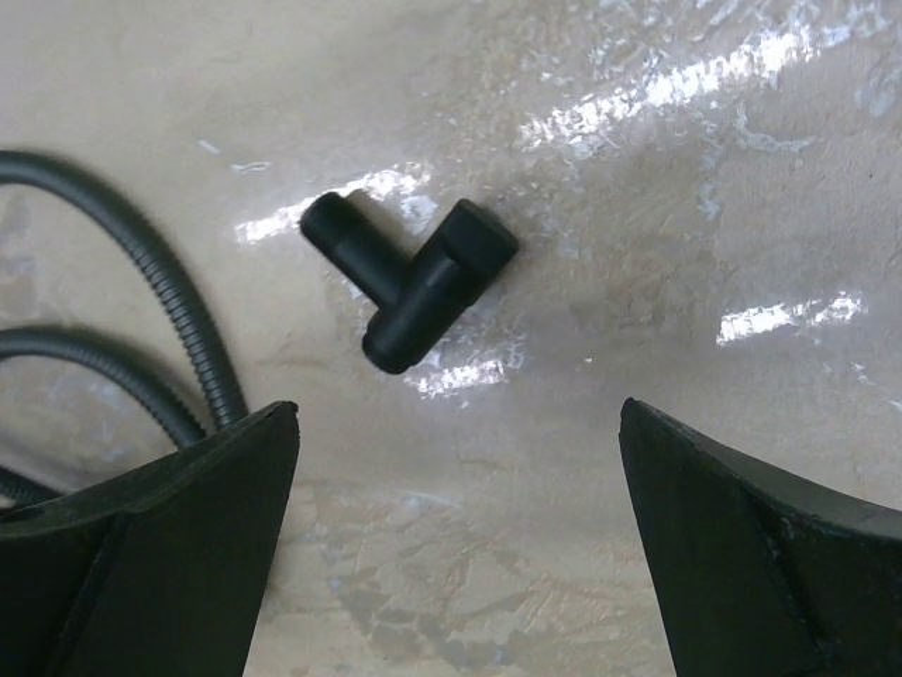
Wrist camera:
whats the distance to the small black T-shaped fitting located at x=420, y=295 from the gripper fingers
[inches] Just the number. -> 1.9
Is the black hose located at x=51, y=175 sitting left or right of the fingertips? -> left
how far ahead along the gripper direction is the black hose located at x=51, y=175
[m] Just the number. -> 0.116
